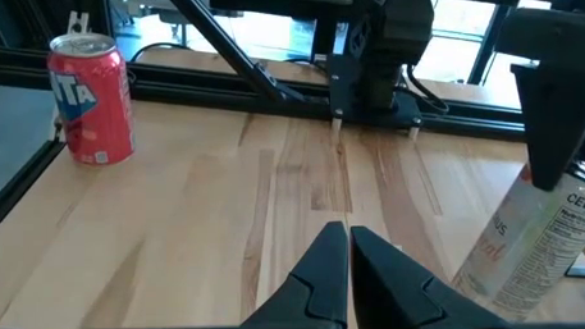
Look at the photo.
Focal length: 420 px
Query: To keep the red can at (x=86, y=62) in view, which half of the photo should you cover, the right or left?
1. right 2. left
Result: 1.
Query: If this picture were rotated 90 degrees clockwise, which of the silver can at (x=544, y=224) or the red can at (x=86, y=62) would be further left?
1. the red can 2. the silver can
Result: 2.
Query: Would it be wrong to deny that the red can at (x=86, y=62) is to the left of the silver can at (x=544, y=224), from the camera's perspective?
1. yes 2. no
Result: 1.
